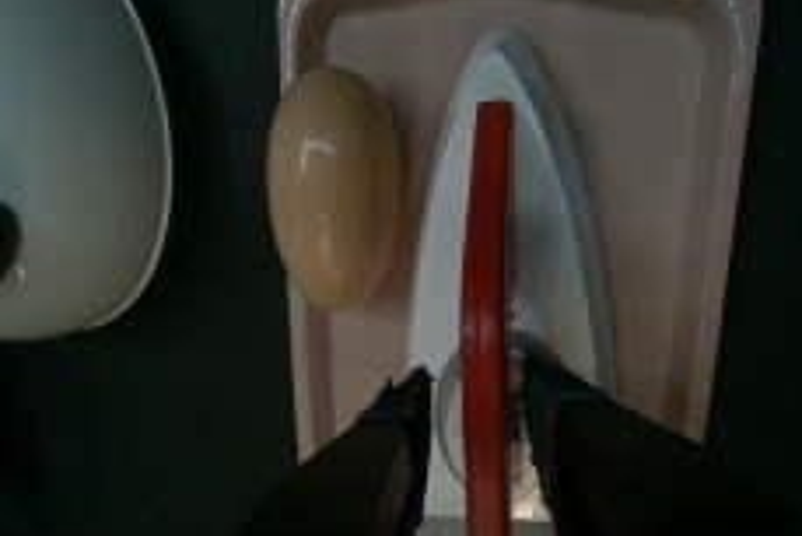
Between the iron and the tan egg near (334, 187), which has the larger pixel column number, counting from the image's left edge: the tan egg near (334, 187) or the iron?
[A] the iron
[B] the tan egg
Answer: A
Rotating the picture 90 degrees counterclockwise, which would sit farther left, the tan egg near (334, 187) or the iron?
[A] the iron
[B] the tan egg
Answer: B
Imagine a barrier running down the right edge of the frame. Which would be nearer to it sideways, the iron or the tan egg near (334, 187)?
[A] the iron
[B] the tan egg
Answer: A
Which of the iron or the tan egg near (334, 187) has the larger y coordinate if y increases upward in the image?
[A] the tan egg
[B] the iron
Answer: A
